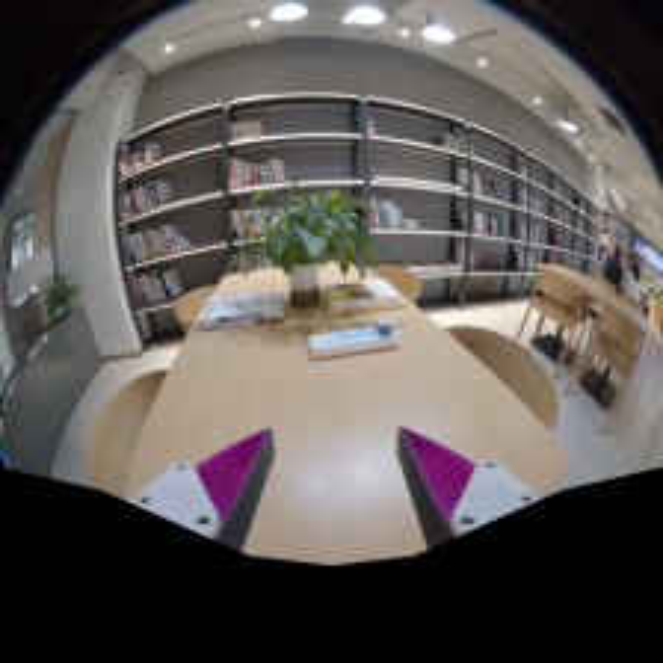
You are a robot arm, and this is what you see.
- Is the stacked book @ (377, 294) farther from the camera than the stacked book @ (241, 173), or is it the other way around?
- the stacked book @ (241, 173)
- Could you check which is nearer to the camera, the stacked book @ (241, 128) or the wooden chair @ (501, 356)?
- the wooden chair
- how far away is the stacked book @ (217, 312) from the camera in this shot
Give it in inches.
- 27.4 inches
